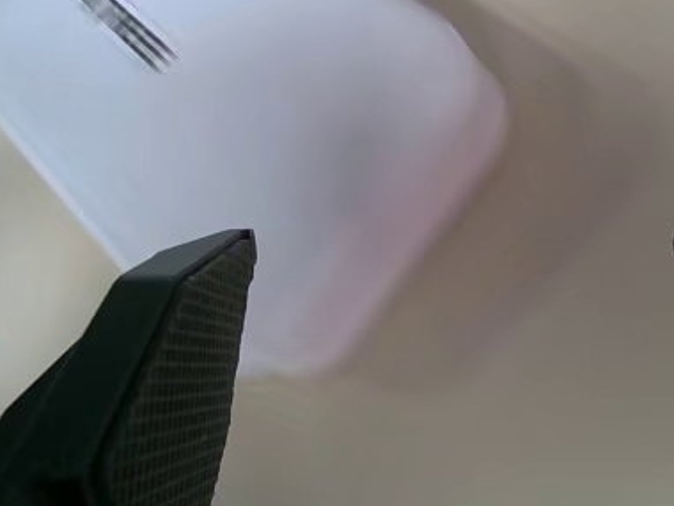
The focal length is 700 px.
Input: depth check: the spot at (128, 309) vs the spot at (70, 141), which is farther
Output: the spot at (70, 141)
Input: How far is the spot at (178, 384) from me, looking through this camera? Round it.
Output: 3 inches
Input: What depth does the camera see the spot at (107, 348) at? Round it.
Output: 3 inches
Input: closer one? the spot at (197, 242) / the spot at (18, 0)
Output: the spot at (197, 242)
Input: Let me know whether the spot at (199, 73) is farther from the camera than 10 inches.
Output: no
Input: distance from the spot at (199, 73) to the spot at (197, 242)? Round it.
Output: 3 inches
